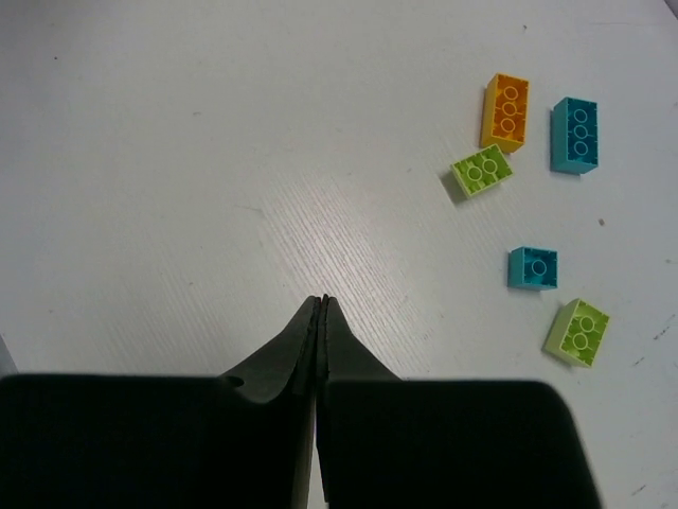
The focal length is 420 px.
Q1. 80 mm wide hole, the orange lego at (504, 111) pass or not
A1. yep

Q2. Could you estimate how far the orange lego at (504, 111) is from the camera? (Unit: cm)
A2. The orange lego at (504, 111) has a depth from the camera of 36.4 cm.

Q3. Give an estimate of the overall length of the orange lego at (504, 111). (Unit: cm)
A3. The longest side of the orange lego at (504, 111) is approximately 6.9 cm.

